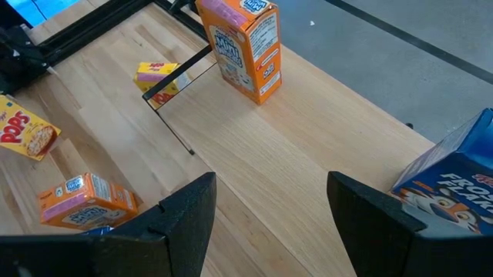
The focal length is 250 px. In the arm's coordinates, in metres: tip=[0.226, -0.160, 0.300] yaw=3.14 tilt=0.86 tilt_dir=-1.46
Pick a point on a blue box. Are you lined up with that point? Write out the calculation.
Blue box: pixel (454, 177)
Spot straight below the gripper: (281, 234)
Offset right in the image ≈ 0.119 m
Offset up in the image ≈ 0.021 m
Image right, in the arm's axes = (cos(yaw), sin(yaw)) = (cos(3.14), sin(3.14)) = (-1.000, 0.002)
Image up, in the arm's axes = (-sin(yaw), cos(yaw)) = (-0.002, -1.000)
Move = offset right * image right + offset up * image up = 0.119 * (-1.000, 0.002) + 0.021 * (-0.002, -1.000) = (-0.119, -0.021) m
Target = tip + move = (0.226, -0.160) + (-0.119, -0.021) = (0.107, -0.181) m
Distance to move = sqrt((-0.119)^2 + (-0.021)^2) = 0.121 m
Lined up (within 0.02 m)? 0.121 >= 0.02, so no
